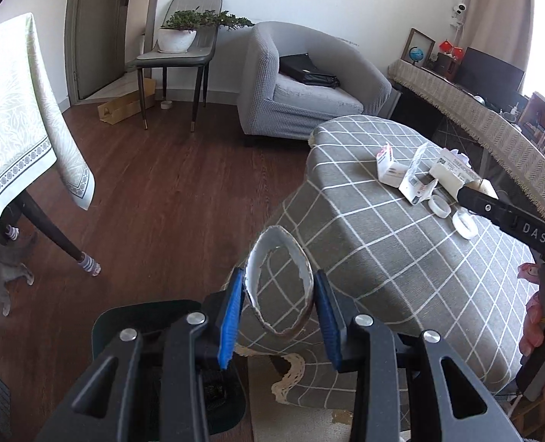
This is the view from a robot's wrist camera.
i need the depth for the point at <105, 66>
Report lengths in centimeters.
146.0
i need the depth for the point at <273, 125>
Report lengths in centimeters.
103.0
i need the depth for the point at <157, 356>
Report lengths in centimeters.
6.2
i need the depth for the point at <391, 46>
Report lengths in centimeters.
117.8
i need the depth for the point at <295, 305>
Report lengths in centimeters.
18.5
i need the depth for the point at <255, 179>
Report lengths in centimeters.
101.4
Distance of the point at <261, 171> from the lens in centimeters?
106.0
